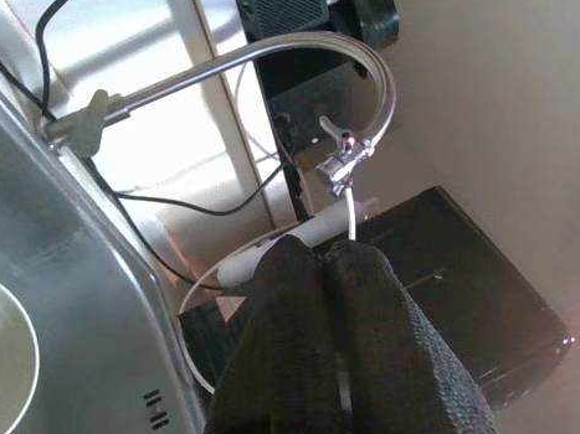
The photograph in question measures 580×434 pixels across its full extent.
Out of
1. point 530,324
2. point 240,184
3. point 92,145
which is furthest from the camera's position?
point 240,184

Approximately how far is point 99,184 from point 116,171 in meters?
0.030

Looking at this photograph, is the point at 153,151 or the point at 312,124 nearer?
the point at 153,151

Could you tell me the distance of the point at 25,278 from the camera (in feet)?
1.812

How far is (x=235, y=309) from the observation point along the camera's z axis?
0.705 meters

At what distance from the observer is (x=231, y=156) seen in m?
0.734

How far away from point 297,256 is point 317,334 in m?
0.024

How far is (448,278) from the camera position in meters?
0.684

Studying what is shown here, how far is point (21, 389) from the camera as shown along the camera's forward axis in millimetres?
413

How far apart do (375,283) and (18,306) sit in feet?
1.443

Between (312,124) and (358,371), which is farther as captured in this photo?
(312,124)

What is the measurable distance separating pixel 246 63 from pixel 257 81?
3.0 centimetres

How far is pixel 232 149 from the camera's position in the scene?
721 mm

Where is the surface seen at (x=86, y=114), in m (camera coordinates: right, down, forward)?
(-0.194, -0.097, 0.473)

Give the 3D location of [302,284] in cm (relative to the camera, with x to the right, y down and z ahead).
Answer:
(0.2, 1.1, 7.9)

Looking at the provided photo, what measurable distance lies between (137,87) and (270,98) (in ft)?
0.650

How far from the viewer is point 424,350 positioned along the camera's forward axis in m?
0.065

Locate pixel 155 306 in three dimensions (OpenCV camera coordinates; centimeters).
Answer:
(-17.6, 11.9, 64.7)

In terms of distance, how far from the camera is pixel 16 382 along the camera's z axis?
416 millimetres

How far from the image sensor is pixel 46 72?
473 millimetres

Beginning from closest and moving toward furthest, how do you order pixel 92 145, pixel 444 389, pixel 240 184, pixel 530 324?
1. pixel 444 389
2. pixel 92 145
3. pixel 530 324
4. pixel 240 184

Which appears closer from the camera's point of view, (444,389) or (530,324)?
(444,389)

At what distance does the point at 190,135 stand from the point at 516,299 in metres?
0.481
